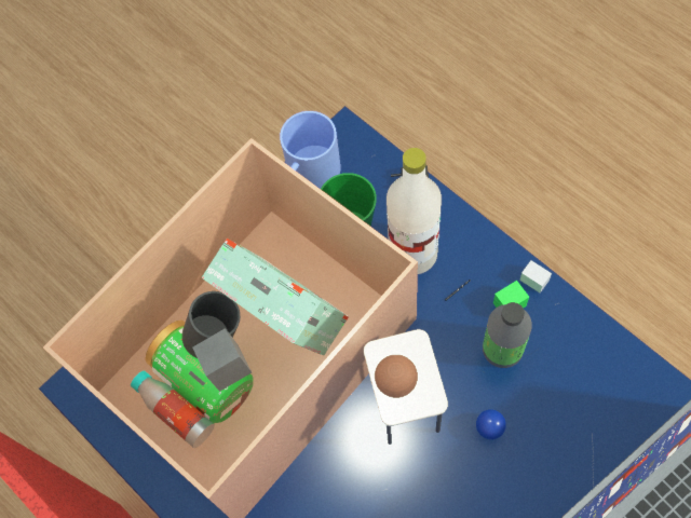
Check which of the mug at <311, 142> and the jar at <191, 377> is farther from the camera.
Answer: mug
The surface at <127, 108> or the surface at <532, 339>: which one is farther away from the camera?
Answer: surface at <127, 108>
Relative to the camera, is the surface at <342, 283> farther off than the surface at <32, 378>? Write 1 for yes and 0 for no.
Answer: 0
distance camera the bottle at <173, 409>
Measure in metres. A rough figure will do.
Answer: 1.4
Estimate depth: the surface at <659, 384>. Measure in metres. A rough figure will do.
Answer: 1.4
Find out if the surface at <286, 269> is farther than 3 metres from the camera
Write 1 for yes and 0 for no.
Answer: 0
What's the distance to the surface at <572, 204> from the camera position? Measure in metres. A rough figure will do.
Answer: 2.3
